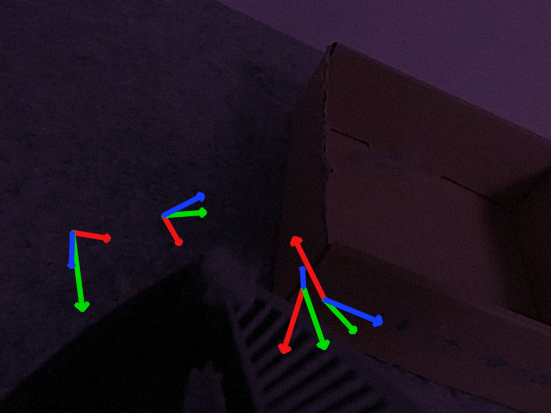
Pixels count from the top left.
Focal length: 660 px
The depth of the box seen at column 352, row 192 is 35.1 centimetres.
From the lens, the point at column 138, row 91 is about 33.2 centimetres away.
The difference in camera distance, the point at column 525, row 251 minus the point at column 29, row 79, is 7.6 centimetres.
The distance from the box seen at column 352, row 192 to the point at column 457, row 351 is 10.8 centimetres.
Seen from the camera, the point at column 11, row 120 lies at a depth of 28.1 centimetres.
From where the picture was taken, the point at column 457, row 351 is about 27.2 centimetres away.
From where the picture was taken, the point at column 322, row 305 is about 26.1 centimetres away.
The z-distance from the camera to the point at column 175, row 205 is 29.1 centimetres.
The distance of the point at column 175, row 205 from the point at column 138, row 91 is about 7.6 centimetres.
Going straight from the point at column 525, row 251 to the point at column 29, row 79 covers 27.9 centimetres.
